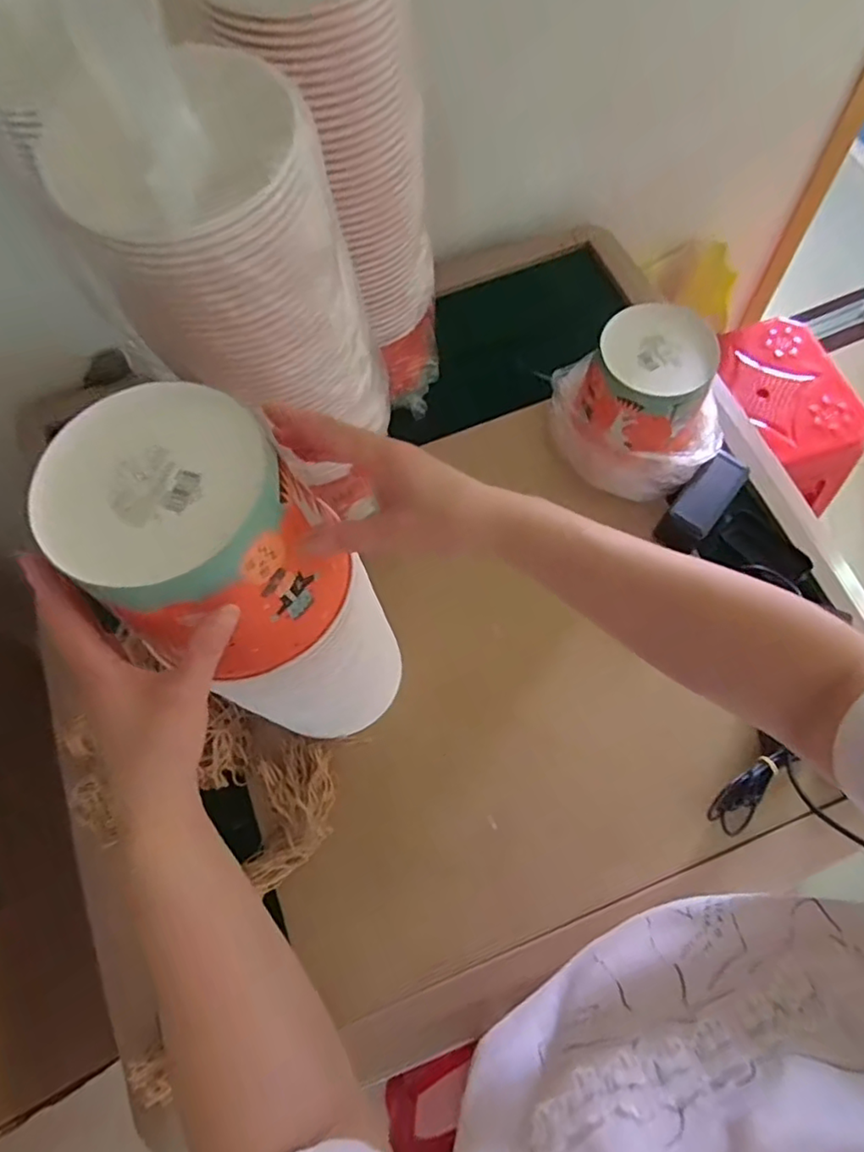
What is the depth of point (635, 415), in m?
0.650
